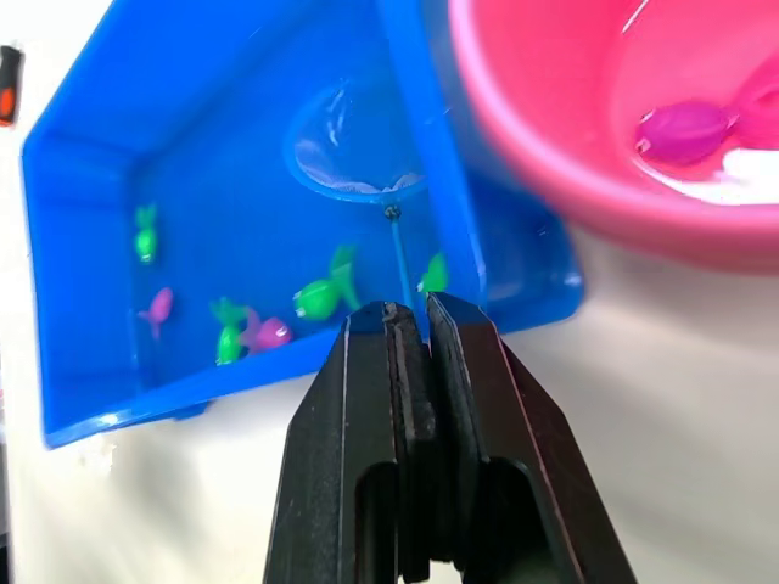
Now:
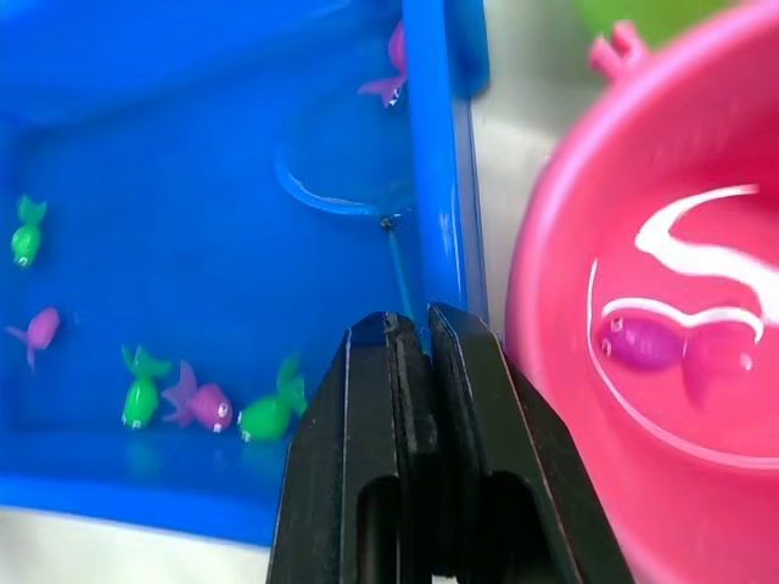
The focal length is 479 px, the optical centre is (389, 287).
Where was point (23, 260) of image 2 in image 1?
[147, 257]
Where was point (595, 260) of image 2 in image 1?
[620, 70]
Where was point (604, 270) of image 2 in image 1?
[632, 78]
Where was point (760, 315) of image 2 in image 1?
out of view
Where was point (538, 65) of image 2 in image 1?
out of view
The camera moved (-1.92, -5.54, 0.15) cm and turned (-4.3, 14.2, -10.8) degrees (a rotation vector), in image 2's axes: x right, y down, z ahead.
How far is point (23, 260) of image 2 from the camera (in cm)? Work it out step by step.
Same point in image 1: (147, 257)
Lens distortion: small
Corrected for the turn = (147, 257) rotated by (4.3, -14.2, 10.8) degrees = (-15, 146)
Parallax in y = 146 - 260 = -114 px
Pixels from centre = 146 - 287 = -141 px
Depth = (focal length * move down - pixels from centre * move ahead) / parallax = (479 * (-5.54) - (-141) * 0.15) / (-114) = (-2653.66 - (-21.15)) / (-114) = -2632.51 / (-114) = 23.1 cm
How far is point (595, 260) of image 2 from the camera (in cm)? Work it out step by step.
Same point in image 1: (620, 70)
Lens distortion: small
Corrected for the turn = (620, 70) rotated by (4.3, -14.2, 10.8) degrees = (529, 82)
Parallax in y = 82 - 260 = -178 px
Pixels from centre = 82 - 287 = -205 px
Depth = (focal length * move down - pixels from centre * move ahead) / parallax = (479 * (-5.54) - (-205) * 0.15) / (-178) = (-2653.66 - (-30.75)) / (-178) = -2622.91 / (-178) = 14.7 cm
